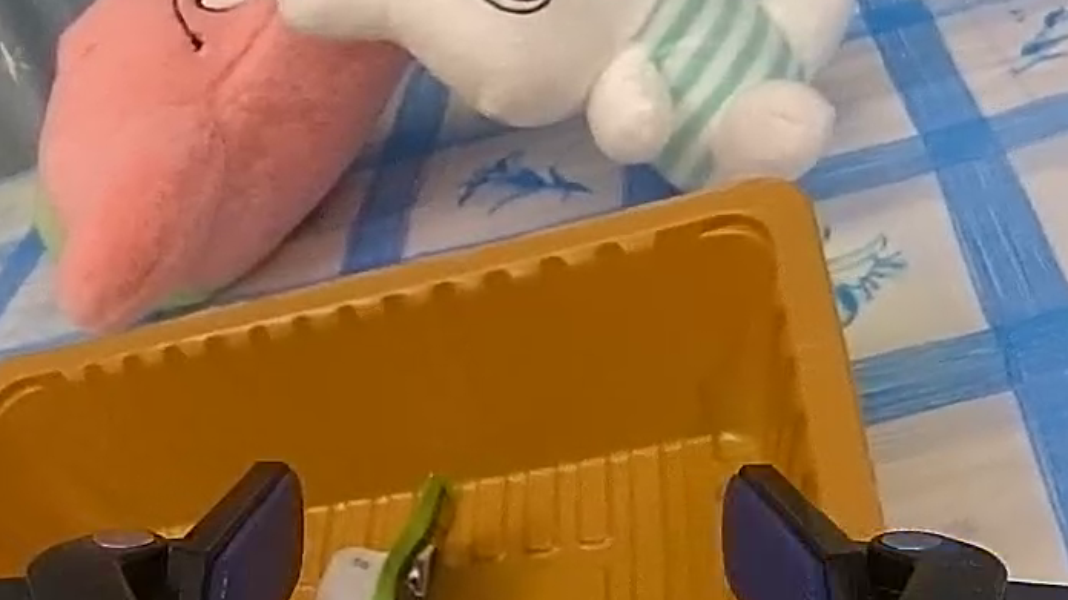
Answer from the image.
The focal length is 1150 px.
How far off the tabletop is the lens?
It's 9.3 in up.
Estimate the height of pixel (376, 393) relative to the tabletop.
Its height is 1.6 in.
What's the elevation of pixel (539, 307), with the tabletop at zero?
It's 2.2 in up.
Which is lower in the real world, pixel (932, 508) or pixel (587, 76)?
Pixel (932, 508) is lower.
